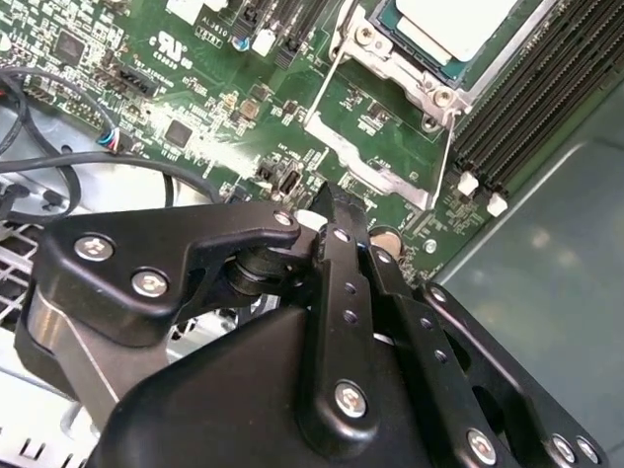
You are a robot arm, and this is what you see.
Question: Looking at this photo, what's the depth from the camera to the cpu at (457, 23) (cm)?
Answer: About 16.6 cm.

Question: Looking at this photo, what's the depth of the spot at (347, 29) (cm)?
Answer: About 17.0 cm.

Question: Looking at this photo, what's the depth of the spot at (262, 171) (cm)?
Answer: About 20.1 cm.

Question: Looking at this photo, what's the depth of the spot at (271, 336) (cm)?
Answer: About 7.6 cm.

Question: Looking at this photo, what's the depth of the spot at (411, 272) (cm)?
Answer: About 23.3 cm.

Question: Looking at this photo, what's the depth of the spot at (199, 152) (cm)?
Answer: About 19.9 cm.

